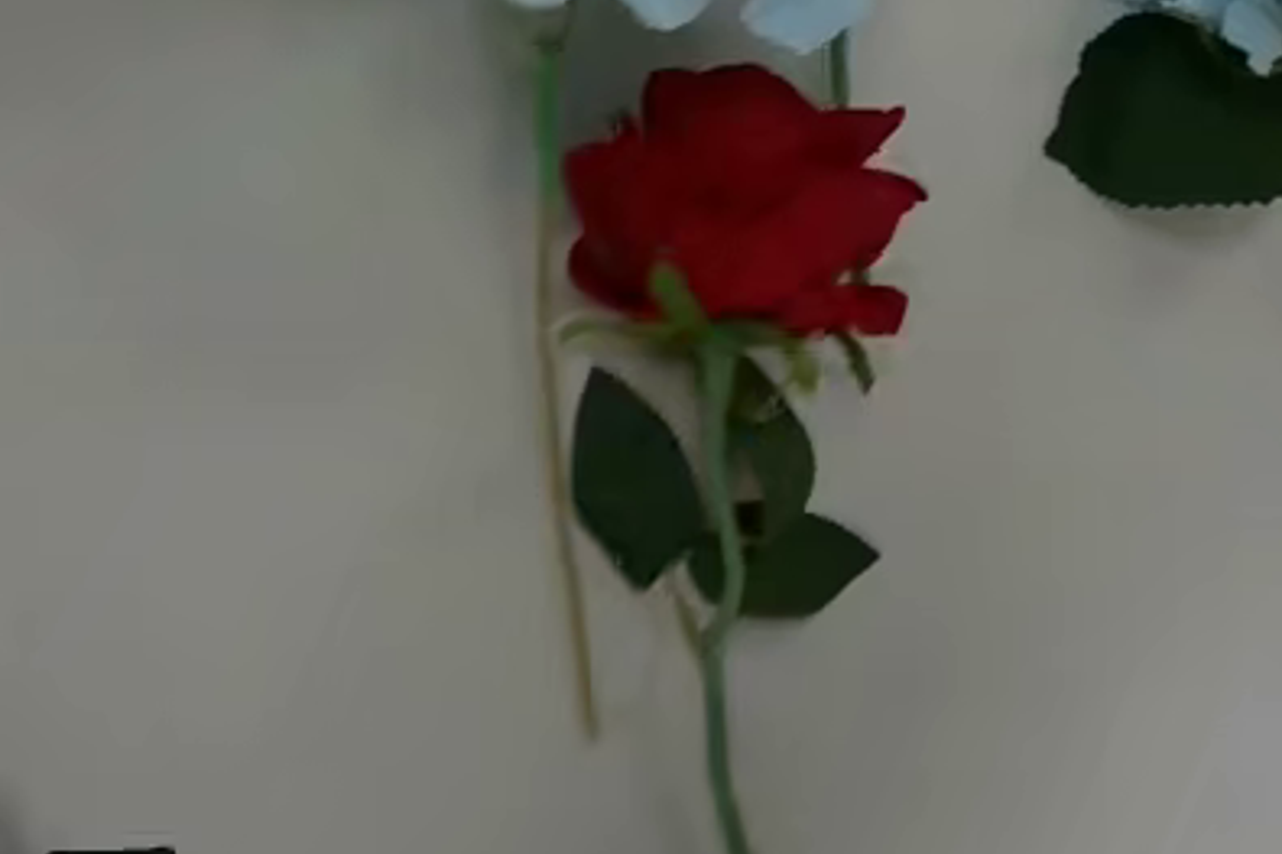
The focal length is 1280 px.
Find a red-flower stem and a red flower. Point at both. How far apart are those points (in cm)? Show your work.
Red-flower stem: at (715, 371), depth ~ 31.9 cm
Red flower: at (757, 199), depth ~ 29.8 cm
Offset across the image ~ 4.3 cm
Depth offset = 31.9 - 29.8 = 2.1 cm
Distance = sqrt(offset across the image**2 + depth offset**2) = sqrt(4.3**2 + 2.1**2) = 4.8 cm
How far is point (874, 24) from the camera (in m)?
0.41
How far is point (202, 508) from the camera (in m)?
0.29
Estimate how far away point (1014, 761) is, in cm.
38.3
